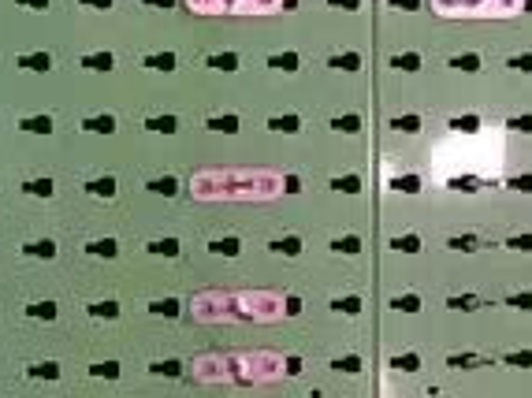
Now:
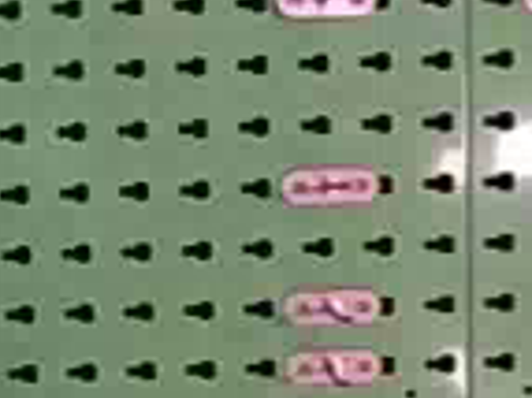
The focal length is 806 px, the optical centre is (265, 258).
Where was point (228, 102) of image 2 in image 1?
[135, 98]
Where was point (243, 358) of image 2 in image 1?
[147, 358]
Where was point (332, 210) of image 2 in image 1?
[239, 209]
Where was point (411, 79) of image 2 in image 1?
[318, 80]
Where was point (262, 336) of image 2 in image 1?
[166, 336]
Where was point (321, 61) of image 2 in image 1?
[230, 59]
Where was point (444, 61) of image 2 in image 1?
[351, 62]
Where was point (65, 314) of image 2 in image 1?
out of view
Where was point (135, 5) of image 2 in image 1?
out of view
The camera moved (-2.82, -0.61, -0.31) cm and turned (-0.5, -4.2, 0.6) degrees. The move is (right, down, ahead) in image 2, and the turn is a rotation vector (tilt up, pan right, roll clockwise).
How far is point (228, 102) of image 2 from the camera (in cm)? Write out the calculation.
Match in image 1: (135, 98)
Lens distortion: small
With the camera's turn undone = (135, 98) rotated by (0.5, 4.2, -0.6) degrees = (193, 93)
Disparity in x = 193 − 228 = -35 px
Pixels from centre = 193 − 265 = -72 px
Depth = (focal length × move right − pixels from centre × move ahead) ÷ disparity = (806 × (-2.82) − (-72) × (-0.31)) ÷ (-35) = (-2272.92 − 22.32) ÷ (-35) = -2295.24 ÷ (-35) = 65.6 cm
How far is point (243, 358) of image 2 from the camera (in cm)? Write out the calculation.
Match in image 1: (147, 358)
Lens distortion: small
With the camera's turn undone = (147, 358) rotated by (0.5, 4.2, -0.6) degrees = (208, 351)
Disparity in x = 208 − 243 = -35 px
Pixels from centre = 208 − 265 = -57 px
Depth = (focal length × move right − pixels from centre × move ahead) ÷ disparity = (806 × (-2.82) − (-57) × (-0.31)) ÷ (-35) = (-2272.92 − 17.67) ÷ (-35) = -2290.59 ÷ (-35) = 65.4 cm
